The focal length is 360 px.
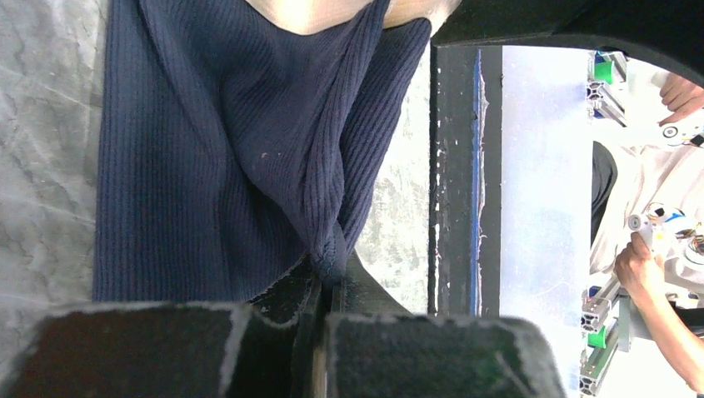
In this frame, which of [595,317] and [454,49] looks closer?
[454,49]

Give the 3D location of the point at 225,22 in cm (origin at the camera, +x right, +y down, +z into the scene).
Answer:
(-5.0, -6.9, 14.1)

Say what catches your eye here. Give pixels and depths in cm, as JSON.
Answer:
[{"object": "navy cloth", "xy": [223, 158], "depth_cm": 14.4}]

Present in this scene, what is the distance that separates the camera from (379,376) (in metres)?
0.030

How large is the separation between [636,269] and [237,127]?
902 mm

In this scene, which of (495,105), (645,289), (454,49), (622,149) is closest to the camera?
(454,49)

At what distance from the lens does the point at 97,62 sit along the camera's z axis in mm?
122

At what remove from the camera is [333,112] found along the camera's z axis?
0.113 meters

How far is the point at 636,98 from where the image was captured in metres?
0.835

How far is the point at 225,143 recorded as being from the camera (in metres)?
0.146

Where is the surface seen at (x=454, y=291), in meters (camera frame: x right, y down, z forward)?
(0.086, 0.078, 0.303)

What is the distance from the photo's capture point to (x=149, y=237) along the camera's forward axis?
128 millimetres

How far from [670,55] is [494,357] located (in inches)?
4.38

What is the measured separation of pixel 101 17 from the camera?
4.81 inches

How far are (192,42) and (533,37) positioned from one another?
0.127 metres

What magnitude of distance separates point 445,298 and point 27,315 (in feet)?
0.851

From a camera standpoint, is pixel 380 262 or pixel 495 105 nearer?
pixel 380 262

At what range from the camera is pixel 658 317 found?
743mm
